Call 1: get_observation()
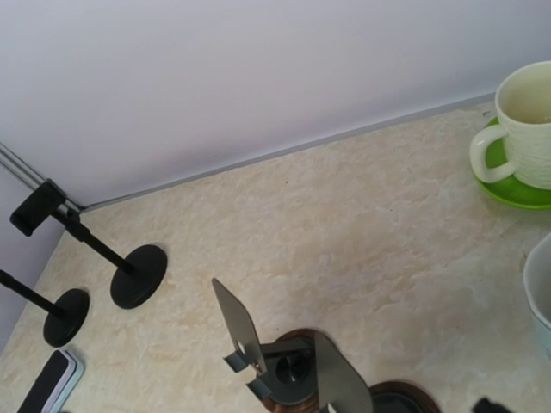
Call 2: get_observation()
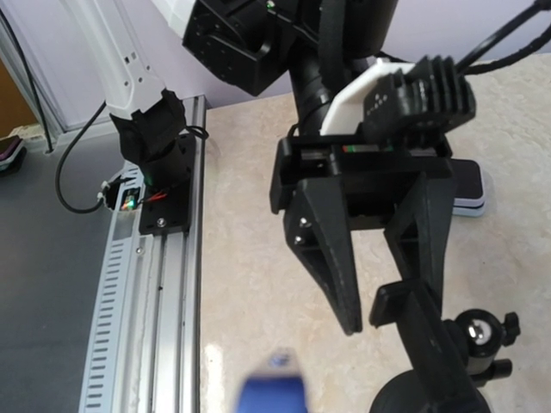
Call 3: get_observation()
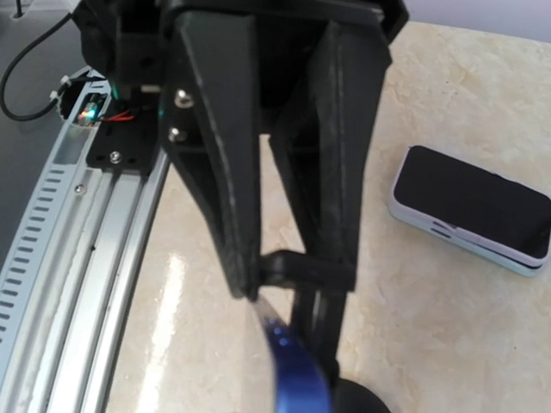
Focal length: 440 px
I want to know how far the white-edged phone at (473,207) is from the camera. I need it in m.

0.355 metres

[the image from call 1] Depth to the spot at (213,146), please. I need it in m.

0.748 metres

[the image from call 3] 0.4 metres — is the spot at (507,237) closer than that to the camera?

yep

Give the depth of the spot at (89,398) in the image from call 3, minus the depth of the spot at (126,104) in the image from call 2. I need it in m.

-0.169 metres

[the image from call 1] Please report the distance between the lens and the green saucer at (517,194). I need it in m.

0.401 metres

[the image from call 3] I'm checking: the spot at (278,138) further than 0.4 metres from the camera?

nope

